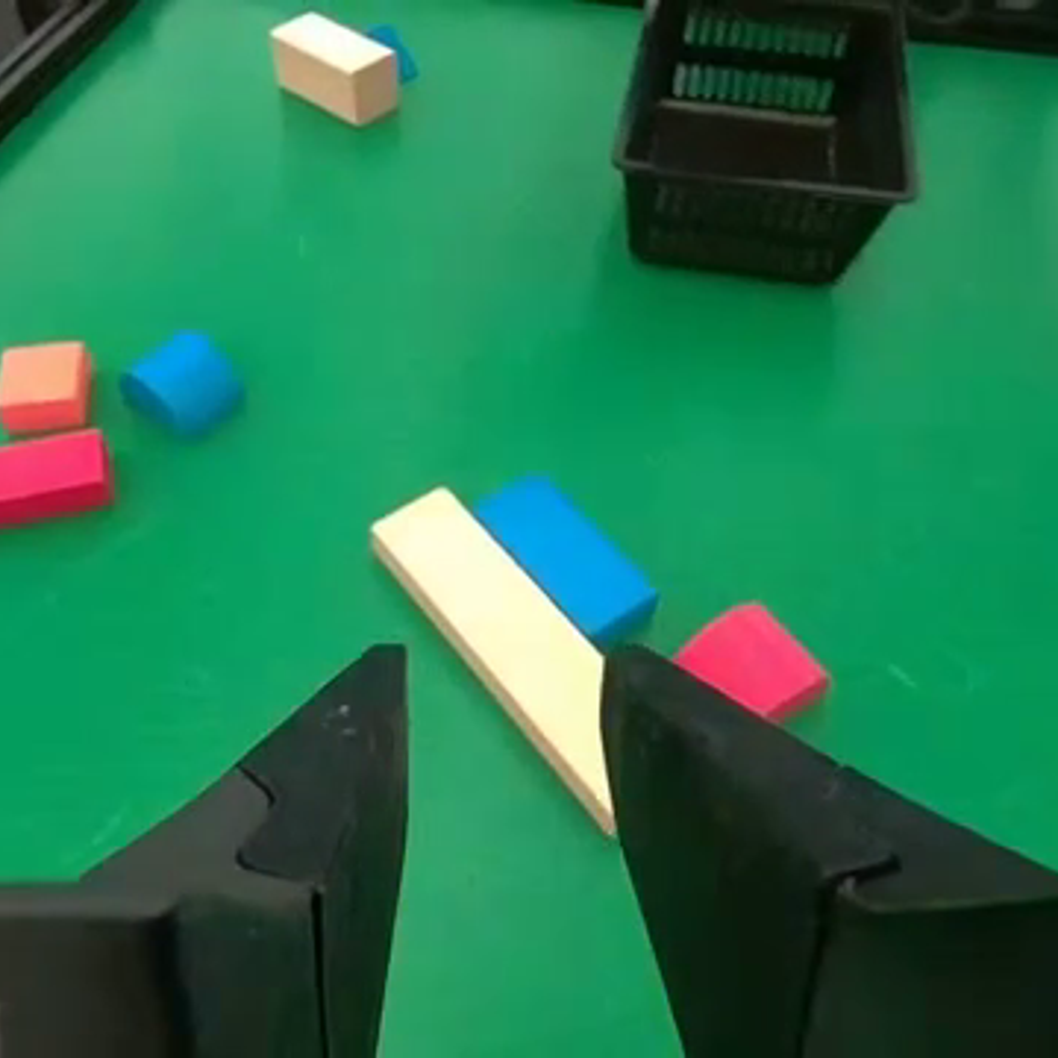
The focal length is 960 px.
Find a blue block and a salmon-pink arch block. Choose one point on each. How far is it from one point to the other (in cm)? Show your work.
Blue block: pixel (574, 562), depth: about 29.6 cm
Salmon-pink arch block: pixel (45, 371), depth: about 35.2 cm
Difference across the image: about 19.9 cm
Depth difference = 35.2 - 29.6 = 5.6 cm
Straight-line distance = sqrt(difference across the image^2 + depth difference^2) = sqrt(19.9^2 + 5.6^2) = 20.7 cm
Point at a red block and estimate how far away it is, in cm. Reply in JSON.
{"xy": [19, 483], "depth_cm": 32.2}
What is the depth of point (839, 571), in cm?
30.7
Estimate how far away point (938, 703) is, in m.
0.279
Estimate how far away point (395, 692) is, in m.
0.093
